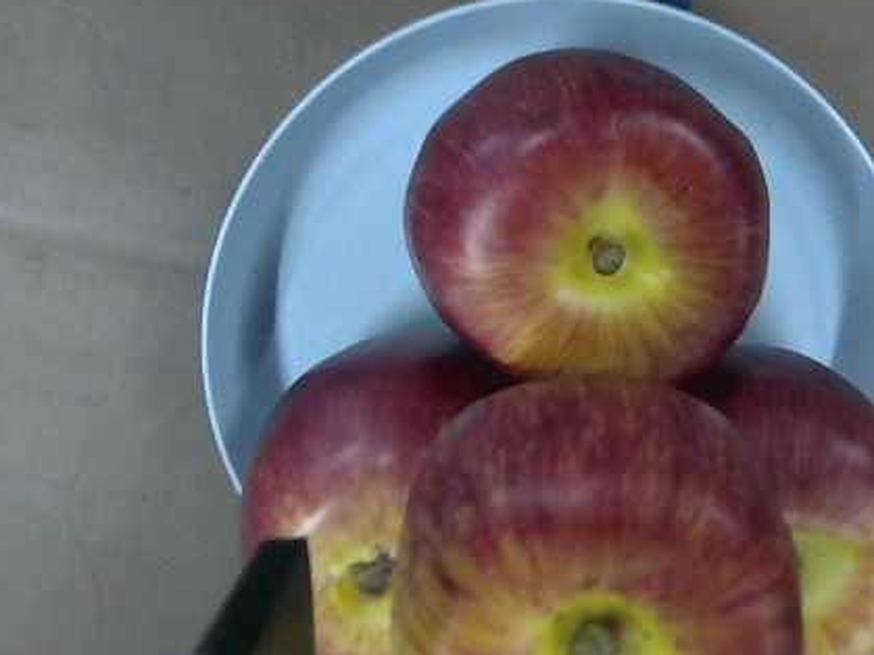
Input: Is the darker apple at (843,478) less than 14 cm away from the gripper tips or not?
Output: yes
